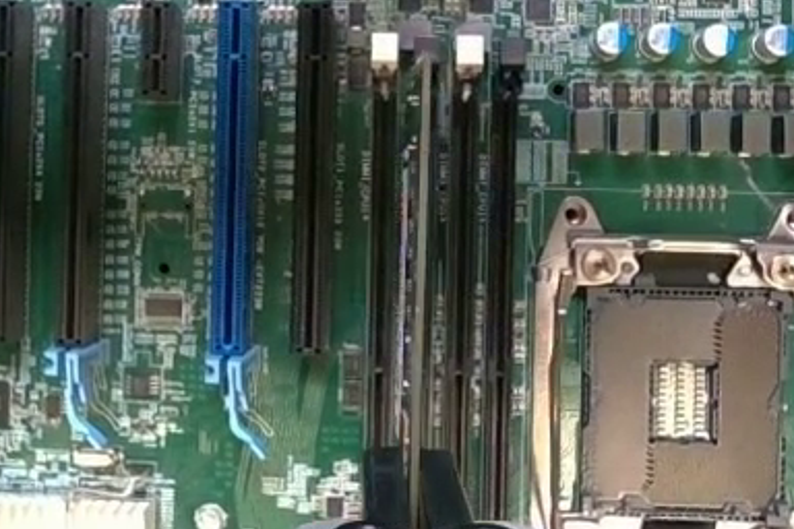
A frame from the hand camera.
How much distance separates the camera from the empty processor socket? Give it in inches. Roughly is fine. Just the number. 8
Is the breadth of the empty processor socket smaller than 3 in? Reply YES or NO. YES
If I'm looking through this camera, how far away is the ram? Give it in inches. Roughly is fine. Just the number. 8
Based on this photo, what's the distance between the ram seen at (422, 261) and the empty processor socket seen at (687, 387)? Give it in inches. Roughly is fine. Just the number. 3
